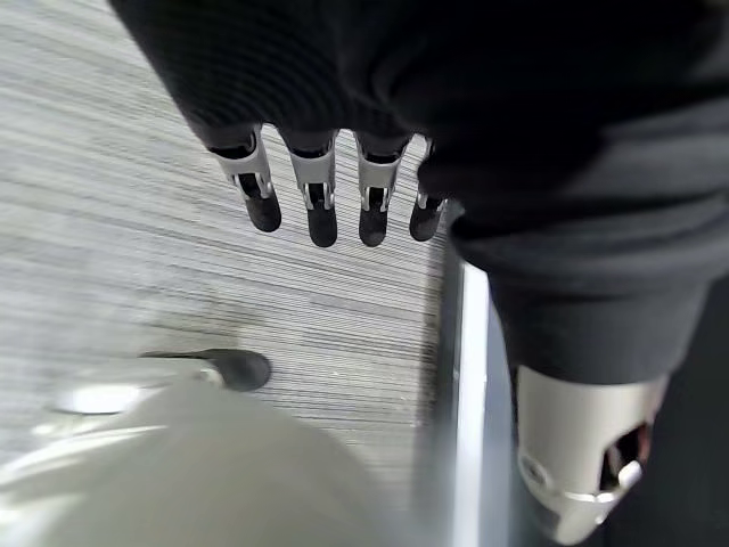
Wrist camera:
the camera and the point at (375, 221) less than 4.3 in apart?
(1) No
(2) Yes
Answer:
(1) No
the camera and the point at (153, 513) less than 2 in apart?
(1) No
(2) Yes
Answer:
(1) No
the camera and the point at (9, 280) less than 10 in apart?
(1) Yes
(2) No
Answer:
(2) No
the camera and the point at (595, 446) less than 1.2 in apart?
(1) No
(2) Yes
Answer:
(1) No
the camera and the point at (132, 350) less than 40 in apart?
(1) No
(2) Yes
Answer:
(2) Yes
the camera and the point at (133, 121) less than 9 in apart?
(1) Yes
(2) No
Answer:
(2) No
